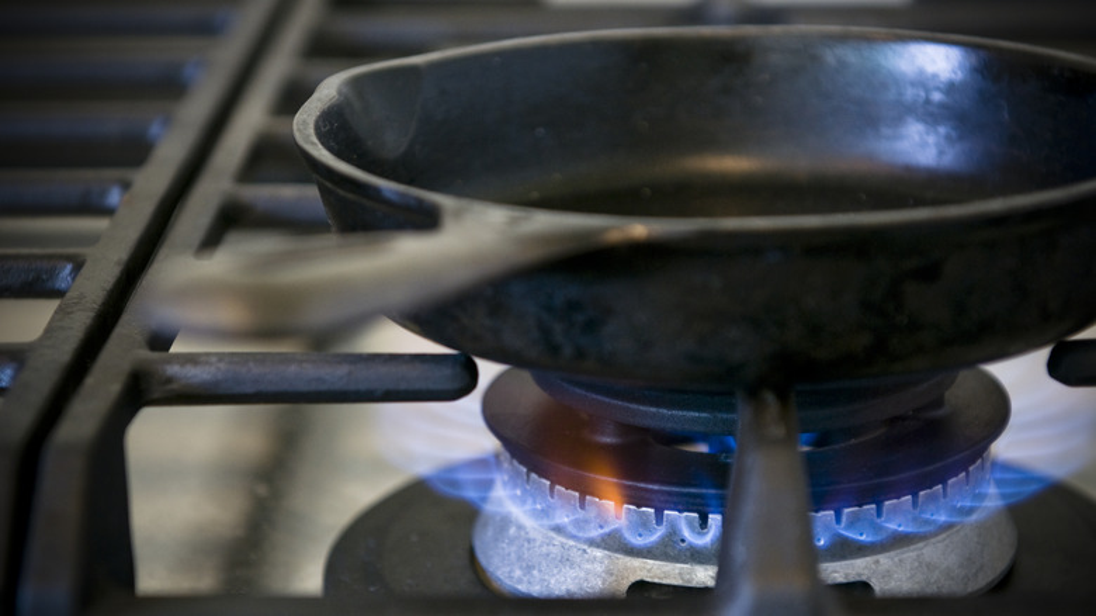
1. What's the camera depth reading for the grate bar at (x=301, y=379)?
352 millimeters
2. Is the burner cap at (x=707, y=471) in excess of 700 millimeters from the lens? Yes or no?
No
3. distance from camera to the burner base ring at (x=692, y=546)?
359 millimeters
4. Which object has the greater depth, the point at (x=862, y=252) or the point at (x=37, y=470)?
The point at (x=37, y=470)
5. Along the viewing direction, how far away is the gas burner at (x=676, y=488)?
355 millimeters
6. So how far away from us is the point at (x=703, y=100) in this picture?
430 millimeters
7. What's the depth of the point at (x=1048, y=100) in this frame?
386 millimeters
